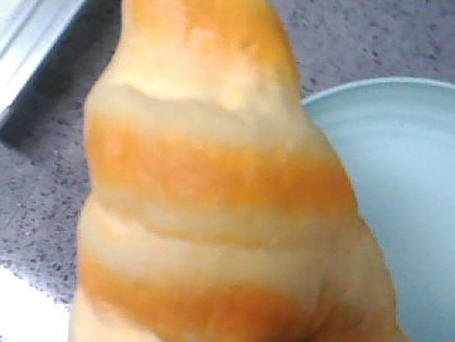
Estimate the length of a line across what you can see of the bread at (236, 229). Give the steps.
Real span ≈ 5.4 cm
Endpoints: (79, 281), (354, 191)
Apparent span = sqrt((354 - 79)^2 + (281 - 191)^2) = 289 px
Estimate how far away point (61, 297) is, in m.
0.275
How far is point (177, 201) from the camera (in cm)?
10.1
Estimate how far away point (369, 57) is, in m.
0.303
